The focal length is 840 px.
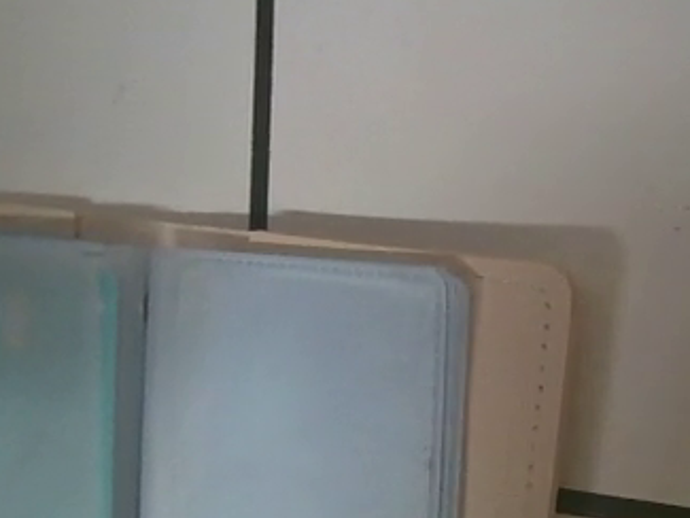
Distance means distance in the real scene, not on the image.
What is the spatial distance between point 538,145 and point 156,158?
75mm

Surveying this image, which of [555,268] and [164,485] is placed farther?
[164,485]

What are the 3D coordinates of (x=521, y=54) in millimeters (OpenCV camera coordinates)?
(27, -30, 127)

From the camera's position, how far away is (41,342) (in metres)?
0.170

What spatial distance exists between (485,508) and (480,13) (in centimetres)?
7.6

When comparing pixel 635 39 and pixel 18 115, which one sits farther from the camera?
pixel 18 115

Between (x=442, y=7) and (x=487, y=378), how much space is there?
0.190 ft

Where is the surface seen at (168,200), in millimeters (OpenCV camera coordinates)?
(-32, -10, 163)

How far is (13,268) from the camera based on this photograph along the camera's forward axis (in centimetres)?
17.4

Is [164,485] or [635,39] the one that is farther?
[164,485]

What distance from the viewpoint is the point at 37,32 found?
0.597 feet

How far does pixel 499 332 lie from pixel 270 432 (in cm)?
4.3

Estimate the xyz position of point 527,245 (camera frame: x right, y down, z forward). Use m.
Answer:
(0.028, -0.002, 0.125)

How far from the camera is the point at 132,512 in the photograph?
159 mm

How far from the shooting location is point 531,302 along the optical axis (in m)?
0.123

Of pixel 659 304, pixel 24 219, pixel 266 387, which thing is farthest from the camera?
pixel 24 219

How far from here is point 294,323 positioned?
0.139 m

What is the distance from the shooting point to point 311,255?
14.0 centimetres

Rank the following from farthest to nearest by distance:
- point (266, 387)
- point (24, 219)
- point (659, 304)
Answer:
point (24, 219), point (266, 387), point (659, 304)

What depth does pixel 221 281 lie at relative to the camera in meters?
0.147

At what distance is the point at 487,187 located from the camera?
12.9cm
